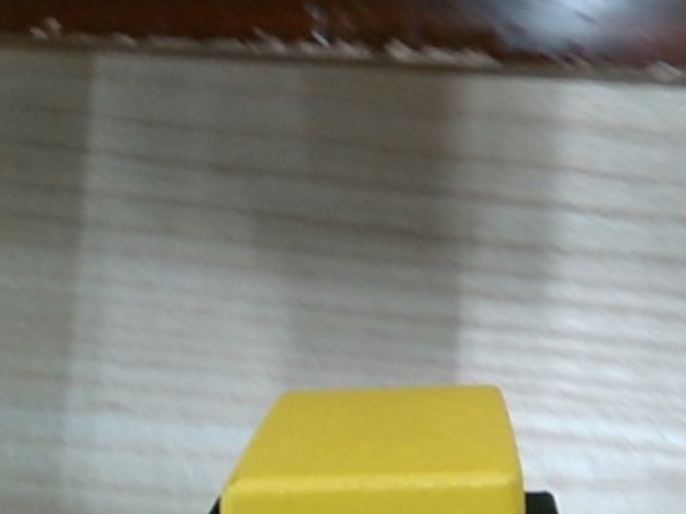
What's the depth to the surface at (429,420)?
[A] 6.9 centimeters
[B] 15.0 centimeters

B

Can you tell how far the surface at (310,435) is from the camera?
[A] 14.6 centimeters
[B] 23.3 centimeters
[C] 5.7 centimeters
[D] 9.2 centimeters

A

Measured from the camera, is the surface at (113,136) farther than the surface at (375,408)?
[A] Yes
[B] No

A

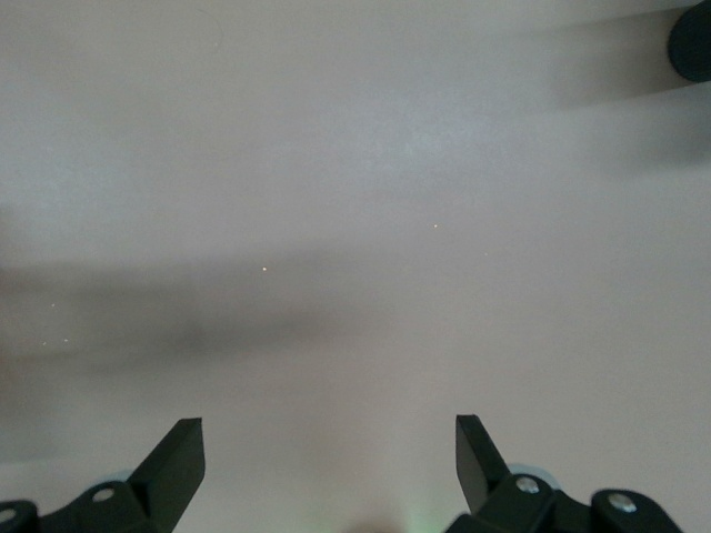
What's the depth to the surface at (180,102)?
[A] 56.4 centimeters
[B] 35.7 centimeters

A

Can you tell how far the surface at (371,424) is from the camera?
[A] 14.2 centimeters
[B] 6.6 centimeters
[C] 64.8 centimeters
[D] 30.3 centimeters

C

